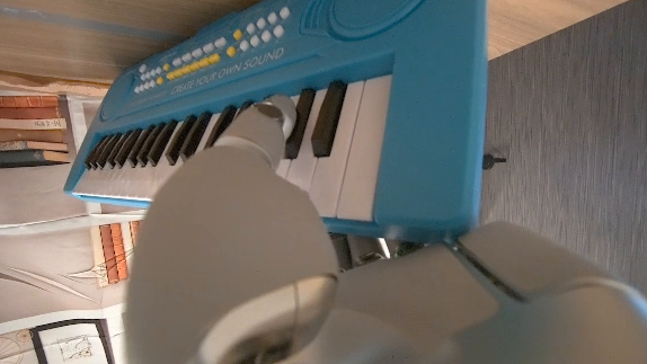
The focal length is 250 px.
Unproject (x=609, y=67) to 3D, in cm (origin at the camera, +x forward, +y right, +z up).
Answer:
(97.7, 113.2, 41.6)

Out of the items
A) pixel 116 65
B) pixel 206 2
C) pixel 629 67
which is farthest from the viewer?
pixel 629 67

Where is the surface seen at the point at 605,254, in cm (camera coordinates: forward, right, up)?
(99.2, 117.5, -27.7)

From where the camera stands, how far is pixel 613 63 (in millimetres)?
967

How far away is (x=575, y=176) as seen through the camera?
105.4 cm

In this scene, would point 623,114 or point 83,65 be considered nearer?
point 83,65

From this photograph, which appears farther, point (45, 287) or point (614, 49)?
point (614, 49)

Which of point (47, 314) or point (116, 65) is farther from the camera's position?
point (47, 314)

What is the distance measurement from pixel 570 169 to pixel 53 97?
5.193 feet

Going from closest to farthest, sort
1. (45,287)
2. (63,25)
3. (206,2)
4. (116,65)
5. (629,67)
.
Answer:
(206,2)
(63,25)
(116,65)
(45,287)
(629,67)

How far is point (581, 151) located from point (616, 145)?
10.0 centimetres

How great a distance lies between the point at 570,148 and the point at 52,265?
5.503 ft

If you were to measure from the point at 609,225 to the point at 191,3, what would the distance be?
1.53 m

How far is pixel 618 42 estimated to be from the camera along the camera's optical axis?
3.140ft

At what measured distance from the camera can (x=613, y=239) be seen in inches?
38.41

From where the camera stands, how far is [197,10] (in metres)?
0.17

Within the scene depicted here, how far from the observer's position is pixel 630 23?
3.073ft

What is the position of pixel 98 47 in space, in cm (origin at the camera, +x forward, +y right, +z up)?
(20.5, -17.4, 9.5)

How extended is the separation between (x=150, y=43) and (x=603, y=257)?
62.00 inches

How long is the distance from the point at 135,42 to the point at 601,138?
59.58 inches

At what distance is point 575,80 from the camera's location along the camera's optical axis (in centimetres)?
103.9

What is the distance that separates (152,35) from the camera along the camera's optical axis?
191 mm

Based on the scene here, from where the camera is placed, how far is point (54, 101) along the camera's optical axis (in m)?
0.31
